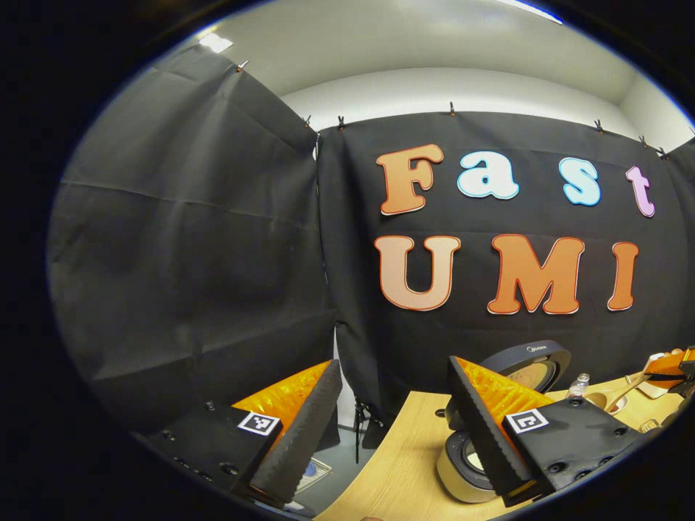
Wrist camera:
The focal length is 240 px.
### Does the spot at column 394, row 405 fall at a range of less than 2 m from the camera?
yep

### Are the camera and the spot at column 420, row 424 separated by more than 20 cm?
yep

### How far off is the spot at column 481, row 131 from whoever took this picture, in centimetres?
70 cm

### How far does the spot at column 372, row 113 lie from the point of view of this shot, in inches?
37 in

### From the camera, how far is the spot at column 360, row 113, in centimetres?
97 cm

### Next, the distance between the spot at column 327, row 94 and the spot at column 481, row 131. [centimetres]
98 cm

